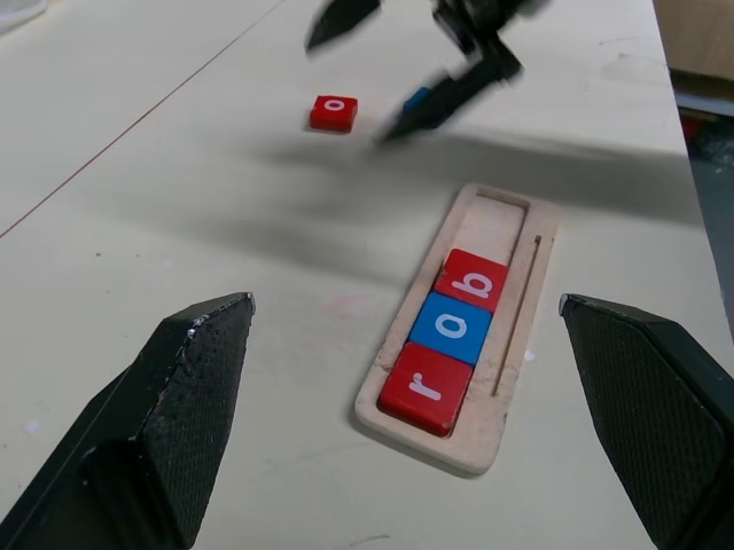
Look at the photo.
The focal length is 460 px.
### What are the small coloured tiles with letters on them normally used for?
They are normally used for learning letters and spelling out words.

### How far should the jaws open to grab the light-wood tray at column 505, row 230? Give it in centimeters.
Roughly 6.2 cm

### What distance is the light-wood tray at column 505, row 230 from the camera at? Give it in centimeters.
Roughly 26.8 cm

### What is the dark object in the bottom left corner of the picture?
It is a black gripper finger with a textured pad.

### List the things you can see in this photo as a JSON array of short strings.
["light wooden tray", "red letter tiles", "blue letter tiles", "black gripper fingers", "blurry dark gripper at the top", "pale table top", "thin red line"]

